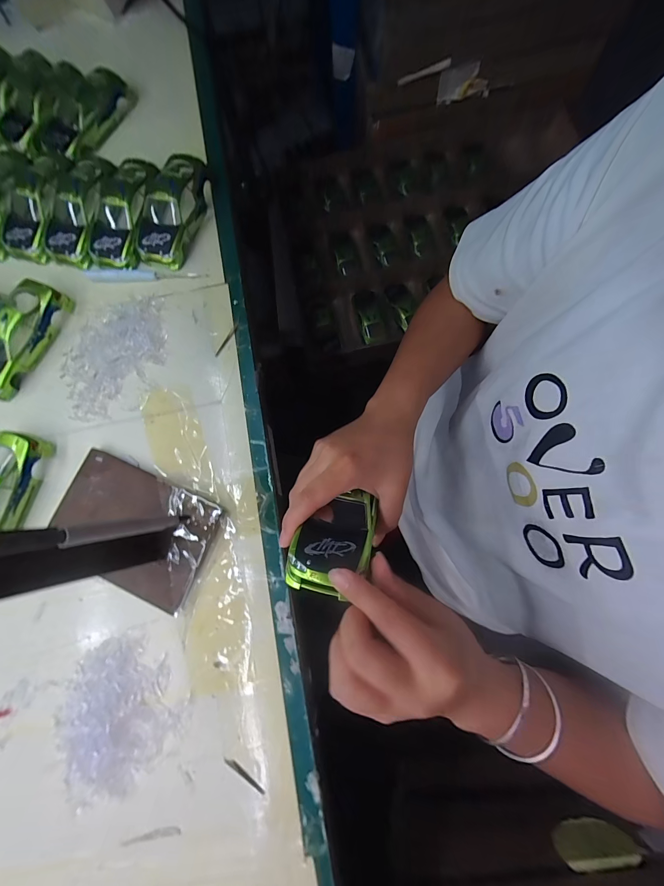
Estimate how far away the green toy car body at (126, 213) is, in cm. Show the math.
Opposite edges: (133, 159), (110, 268)
Physical size ≈ 12.6 cm
Size in pixels = √((133 - 110)² + (268 - 159)²) = 111 px
Focal length ≈ 330 px
Depth = focal length × physical size / size in pixels = 330 × 12.6 / 111 = 37.5 cm
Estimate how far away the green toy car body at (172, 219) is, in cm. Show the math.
Opposite edges: (189, 154), (158, 265)
Physical size ≈ 12.8 cm
Size in pixels = √((189 - 158)² + (265 - 154)²) = 115 px
Depth = focal length × physical size / size in pixels = 330 × 12.8 / 115 = 36.7 cm
